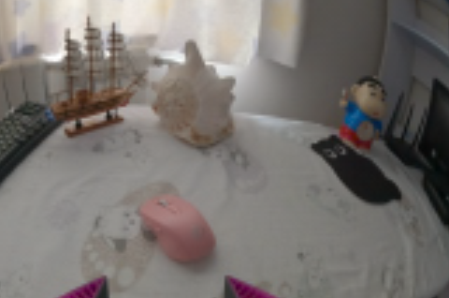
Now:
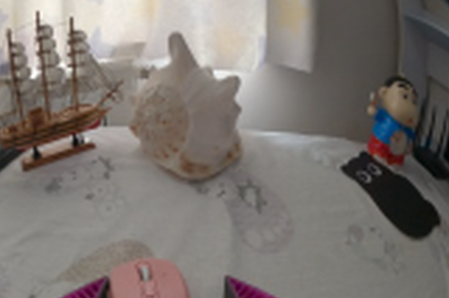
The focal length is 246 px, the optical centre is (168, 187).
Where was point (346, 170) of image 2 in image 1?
[315, 147]
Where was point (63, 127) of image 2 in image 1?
[103, 105]
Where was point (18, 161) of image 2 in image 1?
[61, 130]
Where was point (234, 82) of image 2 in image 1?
[231, 81]
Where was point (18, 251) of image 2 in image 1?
[82, 190]
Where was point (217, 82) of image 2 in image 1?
[219, 80]
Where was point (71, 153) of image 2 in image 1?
[106, 124]
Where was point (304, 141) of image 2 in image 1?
[283, 124]
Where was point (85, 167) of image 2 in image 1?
[120, 134]
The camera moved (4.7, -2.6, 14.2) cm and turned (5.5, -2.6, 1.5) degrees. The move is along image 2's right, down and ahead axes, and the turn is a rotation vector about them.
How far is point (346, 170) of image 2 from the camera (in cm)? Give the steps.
Same point in image 1: (315, 147)
Lens distortion: too large to triangulate
Depth: about 37.5 cm
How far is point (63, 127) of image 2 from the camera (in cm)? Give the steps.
Same point in image 1: (103, 105)
Lens distortion: too large to triangulate
Depth: about 34.9 cm
